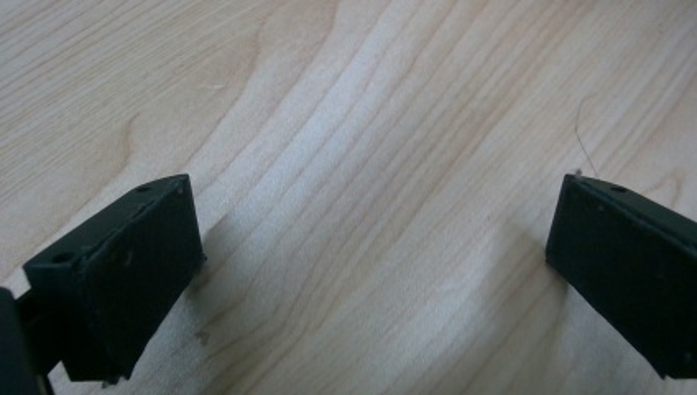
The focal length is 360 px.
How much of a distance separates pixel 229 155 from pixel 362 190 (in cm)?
4.1

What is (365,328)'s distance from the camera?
8.9 centimetres

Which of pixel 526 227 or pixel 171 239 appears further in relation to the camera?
pixel 526 227

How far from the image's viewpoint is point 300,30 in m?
0.126

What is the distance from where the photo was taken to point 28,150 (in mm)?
107

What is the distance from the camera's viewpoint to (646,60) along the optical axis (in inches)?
4.76

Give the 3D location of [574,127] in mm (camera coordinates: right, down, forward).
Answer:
(71, -22, 111)

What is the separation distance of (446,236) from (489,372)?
35 millimetres

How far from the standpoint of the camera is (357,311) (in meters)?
0.090

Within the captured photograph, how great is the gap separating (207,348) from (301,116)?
70 millimetres

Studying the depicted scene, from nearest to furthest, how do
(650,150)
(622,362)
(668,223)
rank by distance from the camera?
(668,223), (622,362), (650,150)

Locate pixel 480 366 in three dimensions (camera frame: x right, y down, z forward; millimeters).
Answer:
(32, 41, 86)

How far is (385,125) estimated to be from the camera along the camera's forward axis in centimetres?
11.1

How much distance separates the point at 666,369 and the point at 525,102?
8.1cm

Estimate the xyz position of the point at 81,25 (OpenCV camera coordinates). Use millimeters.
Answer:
(-96, -62, 127)

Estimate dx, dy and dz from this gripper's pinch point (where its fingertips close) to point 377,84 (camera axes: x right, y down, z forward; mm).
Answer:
(-1, -39, 5)

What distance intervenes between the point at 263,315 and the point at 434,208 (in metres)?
0.054

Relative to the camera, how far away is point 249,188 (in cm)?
10.3

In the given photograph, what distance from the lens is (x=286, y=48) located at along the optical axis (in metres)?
0.123

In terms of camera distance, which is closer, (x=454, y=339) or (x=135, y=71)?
(x=454, y=339)

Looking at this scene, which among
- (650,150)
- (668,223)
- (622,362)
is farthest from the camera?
(650,150)

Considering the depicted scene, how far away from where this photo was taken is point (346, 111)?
11.3 cm

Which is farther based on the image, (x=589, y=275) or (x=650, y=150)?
(x=650, y=150)

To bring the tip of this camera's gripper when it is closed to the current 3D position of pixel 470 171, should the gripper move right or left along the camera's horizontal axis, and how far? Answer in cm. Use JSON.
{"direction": "right", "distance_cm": 2.6}

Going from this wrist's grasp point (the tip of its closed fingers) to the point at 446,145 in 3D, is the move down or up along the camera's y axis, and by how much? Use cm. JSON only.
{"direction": "up", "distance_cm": 1.8}

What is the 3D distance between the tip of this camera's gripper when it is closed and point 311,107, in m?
0.037

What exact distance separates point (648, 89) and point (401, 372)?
120 mm
